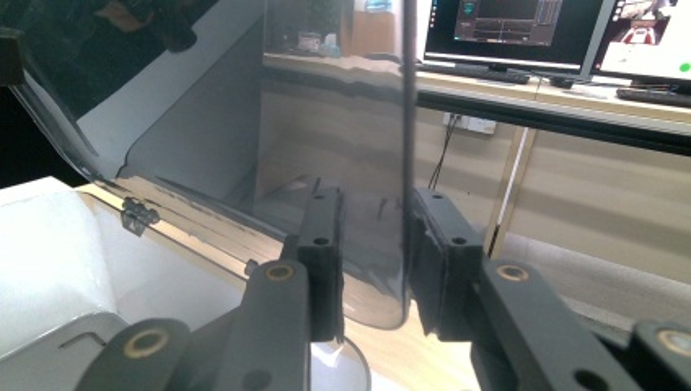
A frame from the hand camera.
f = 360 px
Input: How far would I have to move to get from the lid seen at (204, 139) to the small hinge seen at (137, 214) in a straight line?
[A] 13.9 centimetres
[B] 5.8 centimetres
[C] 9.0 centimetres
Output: [C]
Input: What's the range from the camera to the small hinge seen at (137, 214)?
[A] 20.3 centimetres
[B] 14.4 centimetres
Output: [A]
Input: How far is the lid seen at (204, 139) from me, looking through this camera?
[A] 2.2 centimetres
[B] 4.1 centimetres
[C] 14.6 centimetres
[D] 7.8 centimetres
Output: [C]
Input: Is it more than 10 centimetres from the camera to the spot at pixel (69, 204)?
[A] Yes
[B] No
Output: [A]
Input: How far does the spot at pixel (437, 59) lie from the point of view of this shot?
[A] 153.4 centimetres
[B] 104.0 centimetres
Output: [A]
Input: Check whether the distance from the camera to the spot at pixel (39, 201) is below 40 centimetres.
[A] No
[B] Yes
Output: [B]
